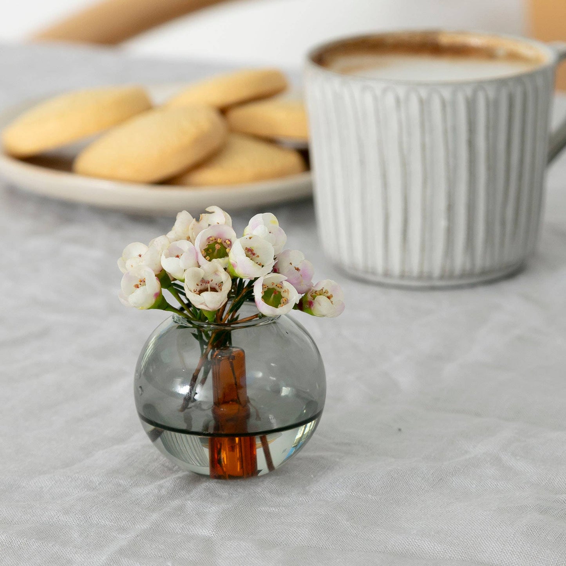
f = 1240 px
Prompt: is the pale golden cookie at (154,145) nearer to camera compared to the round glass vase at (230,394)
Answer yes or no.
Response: No.

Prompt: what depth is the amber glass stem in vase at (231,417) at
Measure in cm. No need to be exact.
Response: 35 cm.

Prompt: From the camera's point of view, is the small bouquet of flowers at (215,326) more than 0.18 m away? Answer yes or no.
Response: Yes.

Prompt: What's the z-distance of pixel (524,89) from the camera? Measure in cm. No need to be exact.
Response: 47 cm.

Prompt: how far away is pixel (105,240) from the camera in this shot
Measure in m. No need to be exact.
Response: 0.57 m.

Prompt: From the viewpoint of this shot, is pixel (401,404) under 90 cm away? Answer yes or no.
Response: Yes.

